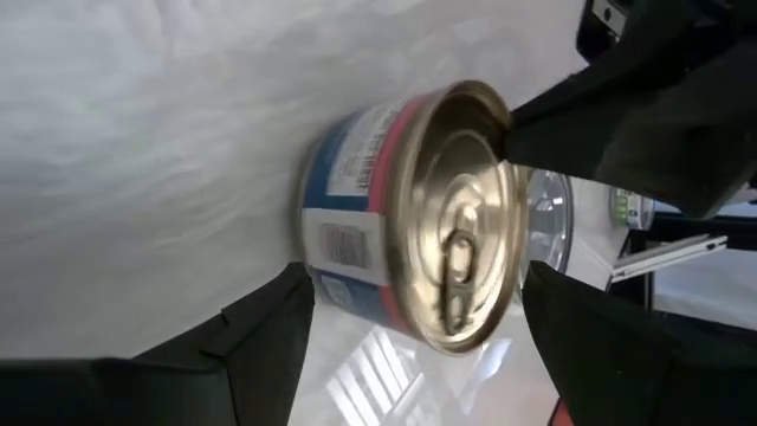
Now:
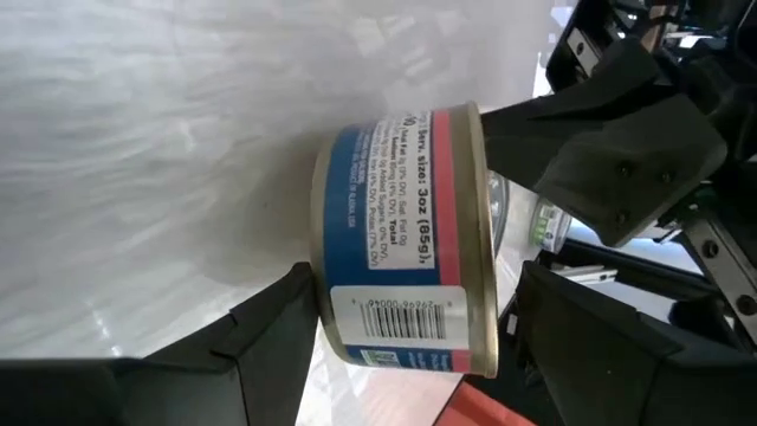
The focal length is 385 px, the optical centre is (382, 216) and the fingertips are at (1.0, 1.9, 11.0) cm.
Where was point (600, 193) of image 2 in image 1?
[672, 167]
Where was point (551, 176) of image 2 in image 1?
[610, 161]
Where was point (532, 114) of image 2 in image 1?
[568, 94]
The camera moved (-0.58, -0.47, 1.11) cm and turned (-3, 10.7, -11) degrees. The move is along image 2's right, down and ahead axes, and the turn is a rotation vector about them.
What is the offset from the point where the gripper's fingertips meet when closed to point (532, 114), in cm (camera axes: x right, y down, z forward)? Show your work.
Match in image 1: (568, 94)
Lens distortion: small
Without the rotation = (568, 94) rotated by (3, -10.7, 11) degrees = (508, 111)
Disparity in x = 508 - 532 = -24 px
Pixels from centre = 508 - 382 = 126 px
Depth = (focal length × move right - pixels from centre × move ahead) / disparity = (385 × (-0.58) - 126 × 1.11) / (-24) = (-223.3 - 139.86) / (-24) = -363.16 / (-24) = 15.1 cm
Right of the camera ≈ 6.0 cm
Down from the camera ≈ -4.1 cm
Offset = (right, down, depth) - fingertips = (6.0, -4.1, 15.1) - (1.0, 1.9, 11.0) = (5.0, -6.0, 4.1) cm
If I closed now, would that point be between the fingertips? no
